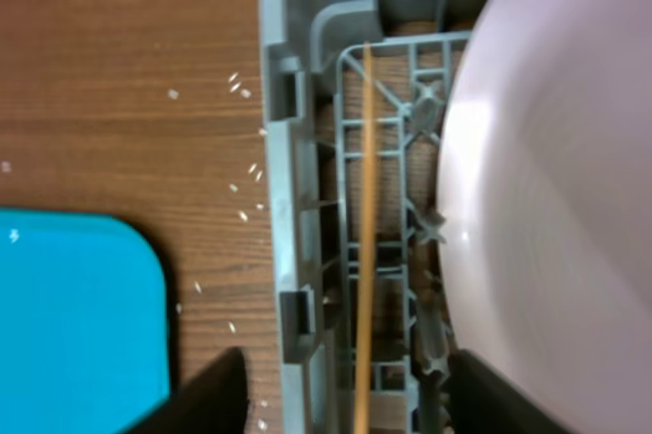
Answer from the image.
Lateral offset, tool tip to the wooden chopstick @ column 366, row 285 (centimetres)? 1 to the right
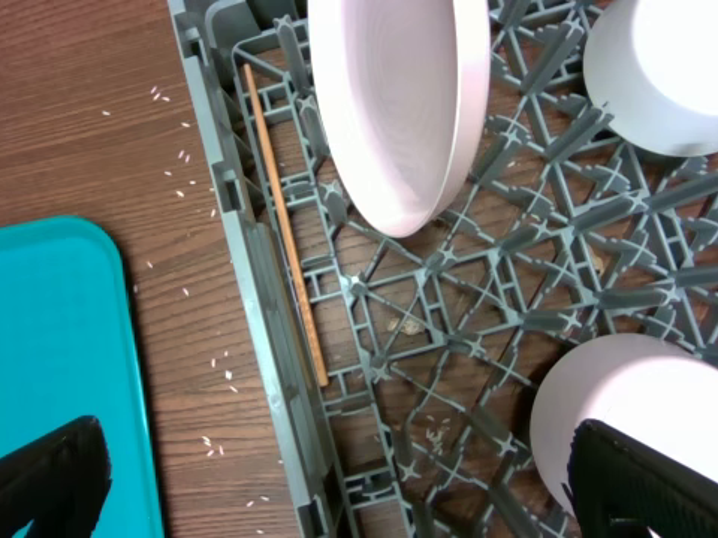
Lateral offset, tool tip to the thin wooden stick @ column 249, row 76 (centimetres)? 7 to the left
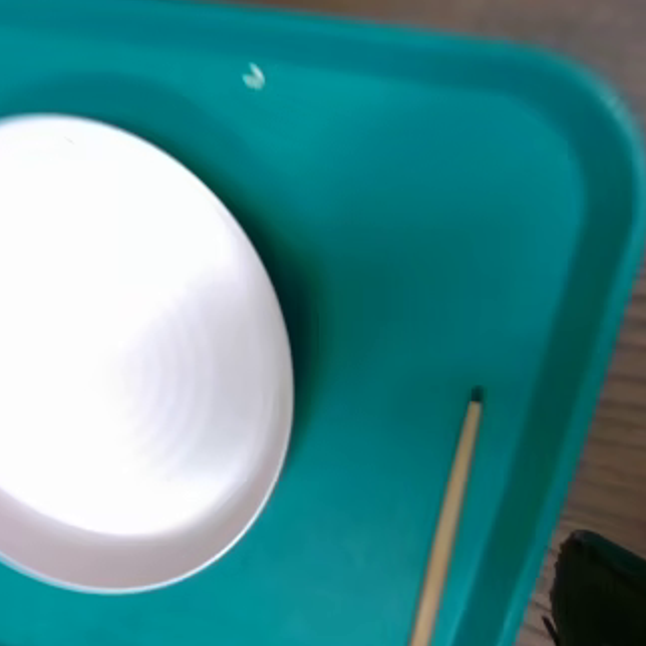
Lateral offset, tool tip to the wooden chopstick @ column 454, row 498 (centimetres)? 7 to the right
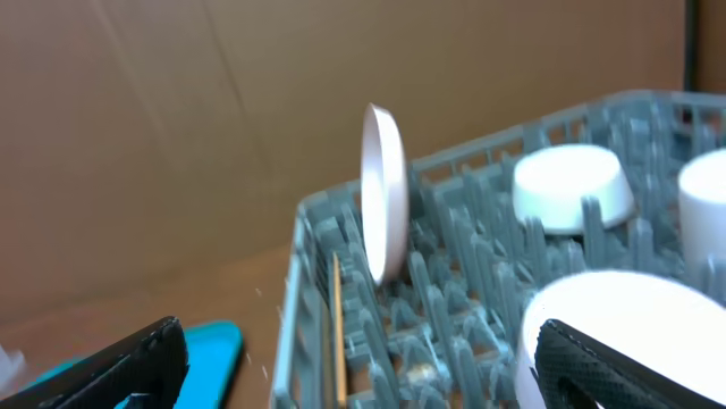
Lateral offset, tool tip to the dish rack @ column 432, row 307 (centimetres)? 5 to the right
